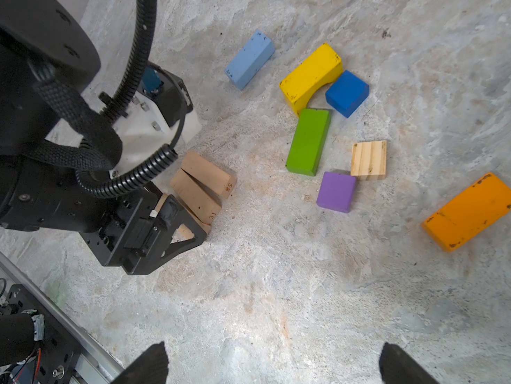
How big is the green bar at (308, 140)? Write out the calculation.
Actual size ≈ 6.3 cm
Edges: (299, 173), (317, 109)
Size in pixels = √((317 − 299)² + (173 − 109)²) = 66 px
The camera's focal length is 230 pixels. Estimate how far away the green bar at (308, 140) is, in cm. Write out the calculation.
Depth = focal length × actual size / size in pixels = 230 × 6.3 / 66 = 22.0 cm
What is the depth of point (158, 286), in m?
0.295
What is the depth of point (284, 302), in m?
0.234
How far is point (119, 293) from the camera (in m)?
0.318
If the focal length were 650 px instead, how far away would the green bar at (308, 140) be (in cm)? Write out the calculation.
Depth = focal length × actual size / size in pixels = 650 × 6.3 / 66 = 62.0 cm
